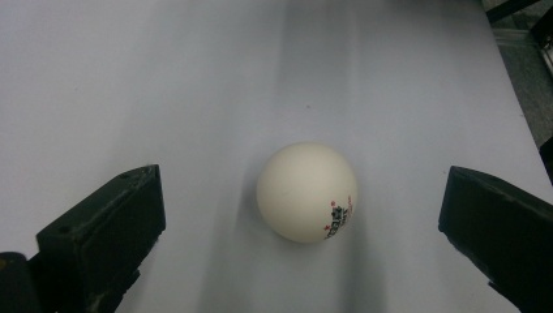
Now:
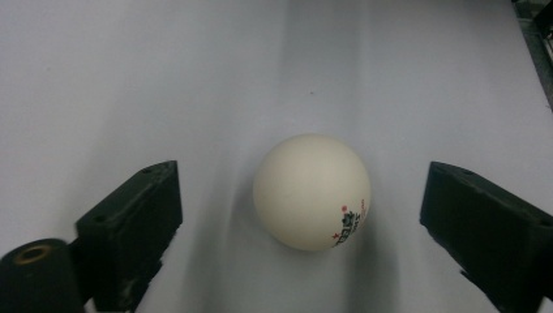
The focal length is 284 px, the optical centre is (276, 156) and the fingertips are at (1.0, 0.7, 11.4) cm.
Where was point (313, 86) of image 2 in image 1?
[309, 101]
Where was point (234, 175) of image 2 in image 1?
[239, 178]
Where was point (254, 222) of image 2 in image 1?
[258, 219]
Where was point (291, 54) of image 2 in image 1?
[288, 72]
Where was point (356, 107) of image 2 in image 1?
[348, 119]
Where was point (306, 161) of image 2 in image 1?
[300, 164]
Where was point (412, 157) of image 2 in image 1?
[400, 161]
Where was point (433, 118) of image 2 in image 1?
[419, 126]
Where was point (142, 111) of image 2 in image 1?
[155, 123]
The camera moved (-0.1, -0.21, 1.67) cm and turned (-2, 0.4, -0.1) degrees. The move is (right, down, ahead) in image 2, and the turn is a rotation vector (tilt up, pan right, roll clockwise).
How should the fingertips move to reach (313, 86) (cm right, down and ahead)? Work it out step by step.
Same point in image 1: (309, 101)
Lens distortion: small
Without the rotation = (309, 101) rotated by (2, -0.4, 0.1) degrees = (307, 91)
Disparity in x = 307 - 313 = -6 px, too small to triangulate
Depth: about 14.8 cm
Right of the camera = (x - centre x) * depth / focal length = (313 - 276) * 14.8 / 284 = 1.9 cm
Down from the camera = (y - centre y) * depth / focal length = (86 - 156) * 14.8 / 284 = -3.6 cm
Offset = (right, down, depth) - fingertips = (1.9, -3.6, 14.8) - (1.0, 0.7, 11.4) = (0.9, -4.3, 3.4) cm
Would closing now pinch that exact spot? no
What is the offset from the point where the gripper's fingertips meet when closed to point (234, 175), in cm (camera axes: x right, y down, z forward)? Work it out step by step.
Same point in image 1: (239, 178)
Lens distortion: small
Without the rotation = (239, 178) rotated by (2, -0.4, 0.1) degrees = (237, 168)
Disparity in y = 168 - 175 = -7 px, too small to triangulate
Depth: about 12.8 cm
Right of the camera = (x - centre x) * depth / focal length = (234 - 276) * 12.8 / 284 = -1.9 cm
Down from the camera = (y - centre y) * depth / focal length = (175 - 156) * 12.8 / 284 = 0.9 cm
Offset = (right, down, depth) - fingertips = (-1.9, 0.9, 12.8) - (1.0, 0.7, 11.4) = (-2.9, 0.2, 1.4) cm
Would closing now pinch that exact spot? maybe
